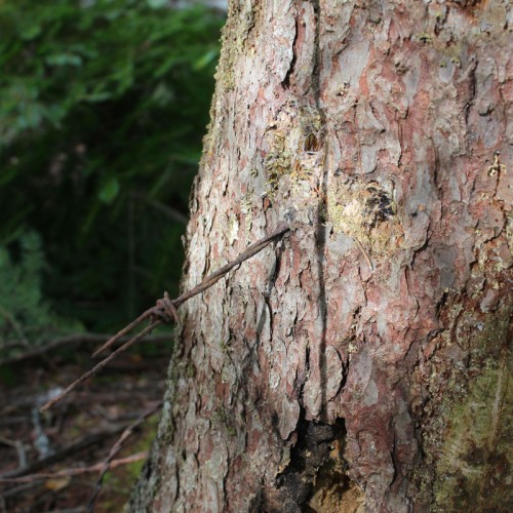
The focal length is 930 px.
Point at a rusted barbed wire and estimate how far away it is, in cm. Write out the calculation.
Pixel: (166, 311)
Endpoints: (41, 407), (285, 223)
Size in the image = sqrt((285 - 41)**2 + (407 - 223)**2) = 306 px
Real size ~ 20.0 cm
Distance = focal length * real size / size in the image = 930 * 20.0 / 306 = 60.8 cm
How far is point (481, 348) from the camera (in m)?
0.539
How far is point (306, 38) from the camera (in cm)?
54.7
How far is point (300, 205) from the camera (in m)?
0.562
